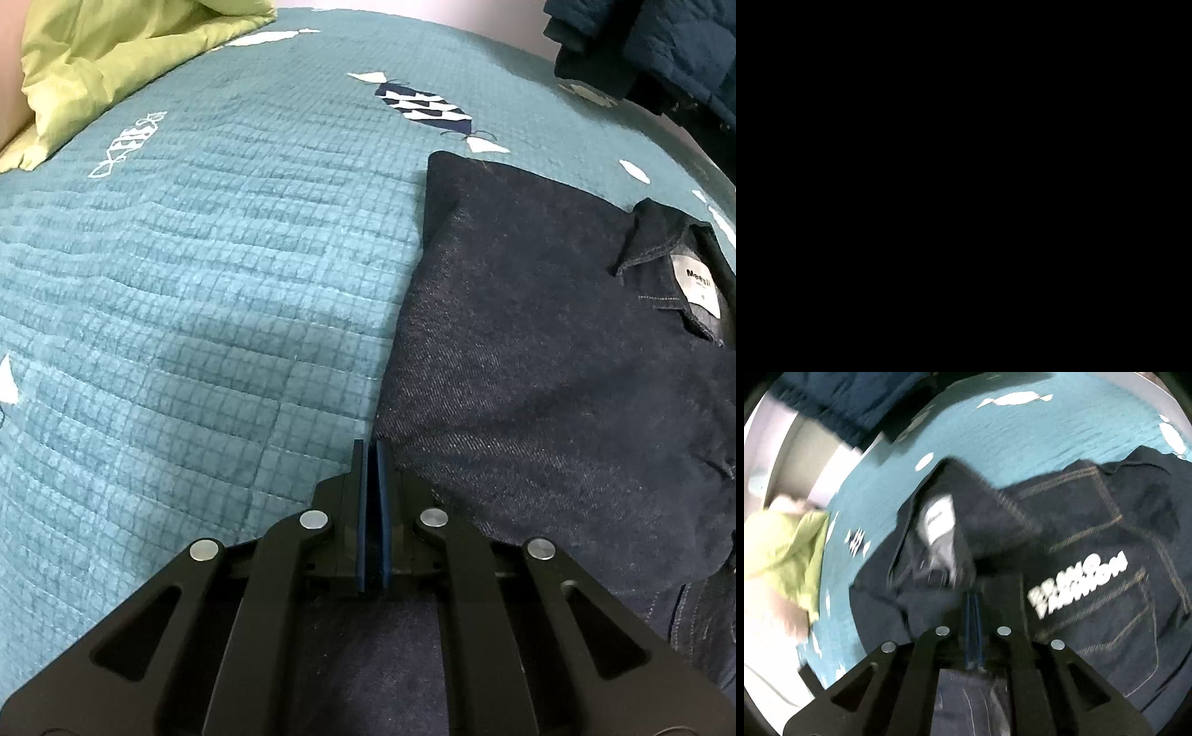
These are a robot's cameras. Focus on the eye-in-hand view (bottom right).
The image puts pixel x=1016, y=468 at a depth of 21.3 centimetres.
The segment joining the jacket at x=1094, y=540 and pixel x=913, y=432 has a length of 52.0 centimetres.
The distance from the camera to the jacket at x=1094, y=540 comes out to 12.9 centimetres.
